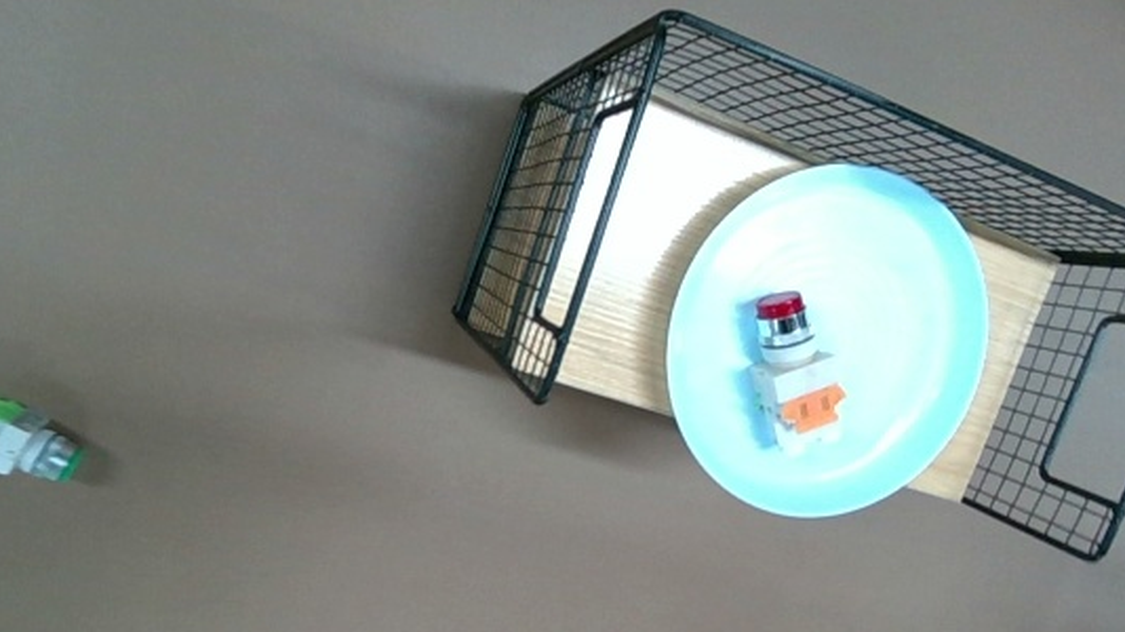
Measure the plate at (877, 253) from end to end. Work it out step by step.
Actual span ≈ 18.2 cm
Opposite edges: (770, 510), (883, 171)
Span in the image = √((883 - 770)² + (510 - 171)²) = 357 px
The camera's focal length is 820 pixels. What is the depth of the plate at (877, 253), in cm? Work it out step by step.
Distance from the camera = focal length · actual span / span in the image = 820 · 18.2 / 357 = 41.8 cm
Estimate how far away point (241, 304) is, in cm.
52.5
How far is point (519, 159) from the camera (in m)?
0.537
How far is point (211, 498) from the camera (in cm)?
54.7
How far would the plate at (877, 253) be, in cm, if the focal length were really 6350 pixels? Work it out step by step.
Distance from the camera = focal length · actual span / span in the image = 6350 · 18.2 / 357 = 323.7 cm
